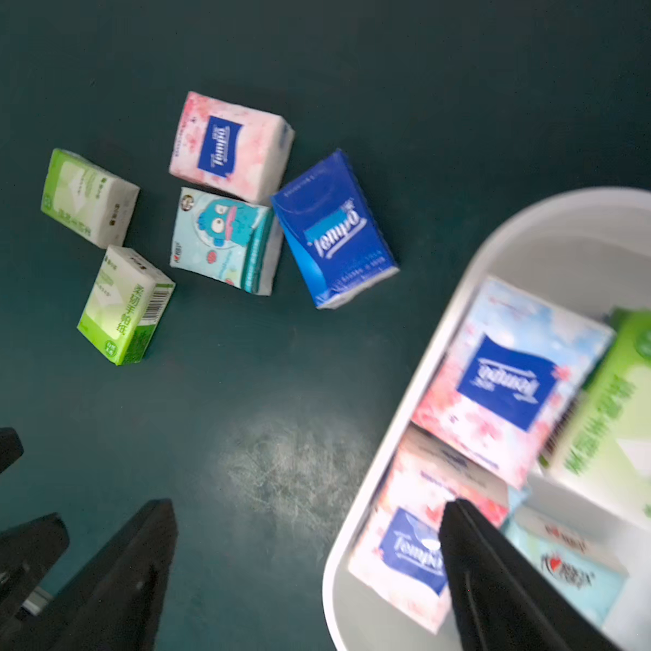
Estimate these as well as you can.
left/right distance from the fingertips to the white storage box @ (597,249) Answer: Around 14.7 cm to the right.
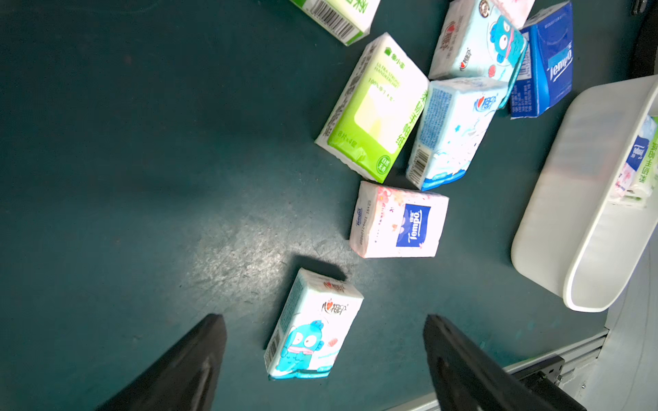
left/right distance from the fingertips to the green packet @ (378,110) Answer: Around 3.2 cm to the right.
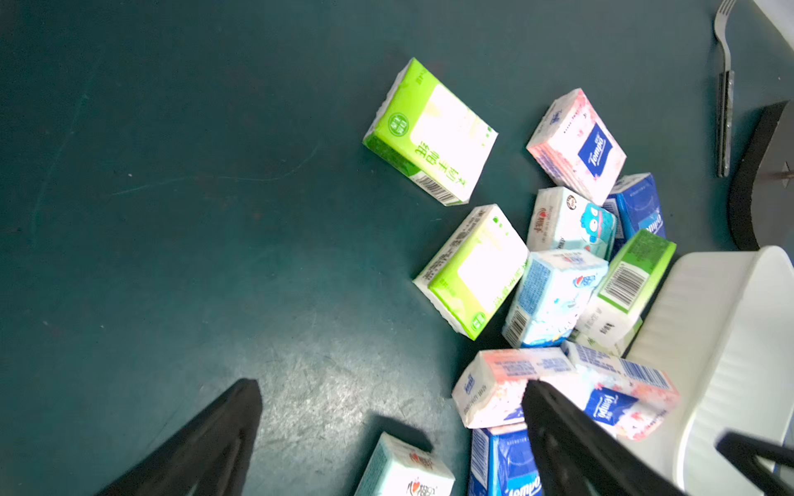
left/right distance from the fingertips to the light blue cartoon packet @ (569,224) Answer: Around 13.2 cm to the right.
